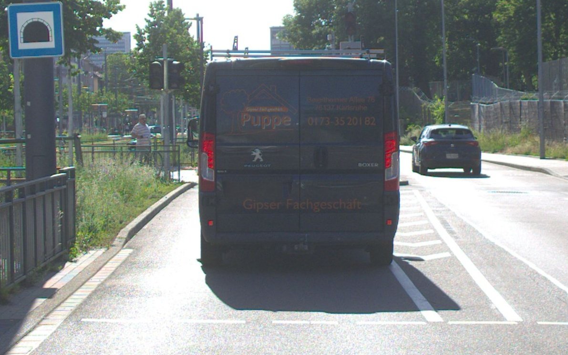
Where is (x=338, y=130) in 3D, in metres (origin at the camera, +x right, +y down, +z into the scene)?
(0.52, -0.46, 15.78)

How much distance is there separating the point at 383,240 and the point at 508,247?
14.2 feet

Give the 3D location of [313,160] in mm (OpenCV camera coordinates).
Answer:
(282, -161, 15793)

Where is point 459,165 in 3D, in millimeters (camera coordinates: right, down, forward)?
(4902, -323, 45511)

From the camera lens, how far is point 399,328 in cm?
1241

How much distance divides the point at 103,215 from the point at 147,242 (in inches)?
26.2

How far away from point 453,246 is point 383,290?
520 cm

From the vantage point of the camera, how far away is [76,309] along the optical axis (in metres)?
13.4

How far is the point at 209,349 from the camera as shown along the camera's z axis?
37.0 feet

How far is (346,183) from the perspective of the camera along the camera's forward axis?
15.8m

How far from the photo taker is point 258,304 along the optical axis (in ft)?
45.8

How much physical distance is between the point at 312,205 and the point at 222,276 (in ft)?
3.82

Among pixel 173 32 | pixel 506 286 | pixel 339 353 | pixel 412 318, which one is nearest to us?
pixel 339 353

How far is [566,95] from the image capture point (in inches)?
2593

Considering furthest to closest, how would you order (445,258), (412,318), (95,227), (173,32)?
(173,32), (95,227), (445,258), (412,318)

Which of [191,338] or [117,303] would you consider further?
[117,303]

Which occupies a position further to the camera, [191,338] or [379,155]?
[379,155]

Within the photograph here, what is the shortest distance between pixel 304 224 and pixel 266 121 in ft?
3.44

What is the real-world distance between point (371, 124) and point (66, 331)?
15.8 feet

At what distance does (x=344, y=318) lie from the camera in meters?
13.0

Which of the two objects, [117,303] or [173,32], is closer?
[117,303]

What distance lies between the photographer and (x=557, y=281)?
51.6ft

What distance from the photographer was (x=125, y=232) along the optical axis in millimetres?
21273
